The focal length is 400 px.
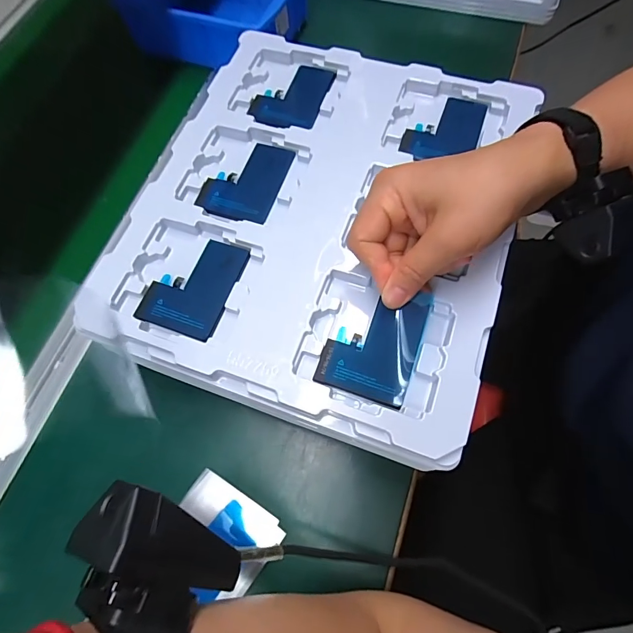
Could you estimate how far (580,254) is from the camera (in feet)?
0.783

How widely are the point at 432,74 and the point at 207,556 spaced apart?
39.3 cm

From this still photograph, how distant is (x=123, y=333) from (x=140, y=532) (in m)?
0.158

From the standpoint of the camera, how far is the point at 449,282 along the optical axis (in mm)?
279

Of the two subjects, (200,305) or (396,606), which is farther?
(200,305)

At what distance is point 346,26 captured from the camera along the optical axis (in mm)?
558

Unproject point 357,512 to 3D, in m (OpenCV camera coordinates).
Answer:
(0.030, 0.145, 0.297)

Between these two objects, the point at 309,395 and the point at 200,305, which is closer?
the point at 309,395

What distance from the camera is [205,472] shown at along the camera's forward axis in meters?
0.310

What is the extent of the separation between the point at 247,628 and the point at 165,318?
0.191 meters

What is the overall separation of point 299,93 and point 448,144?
14.5 cm

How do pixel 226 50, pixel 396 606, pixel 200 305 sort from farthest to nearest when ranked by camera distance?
1. pixel 226 50
2. pixel 200 305
3. pixel 396 606

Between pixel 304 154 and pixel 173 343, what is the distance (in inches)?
7.33

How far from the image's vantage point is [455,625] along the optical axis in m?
0.223

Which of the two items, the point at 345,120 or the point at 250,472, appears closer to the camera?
the point at 250,472

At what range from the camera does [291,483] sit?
30.6 centimetres

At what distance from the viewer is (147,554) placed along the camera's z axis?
15.4 cm

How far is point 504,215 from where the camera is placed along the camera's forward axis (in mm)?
224

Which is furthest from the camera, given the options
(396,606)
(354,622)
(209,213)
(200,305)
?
(209,213)

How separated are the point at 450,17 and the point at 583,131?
1.225 ft

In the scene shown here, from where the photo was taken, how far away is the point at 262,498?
30.3 cm

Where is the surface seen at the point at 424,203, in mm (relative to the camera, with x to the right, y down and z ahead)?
(63, -66, 232)

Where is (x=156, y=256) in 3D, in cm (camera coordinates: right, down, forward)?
(-12.2, -4.6, 30.7)
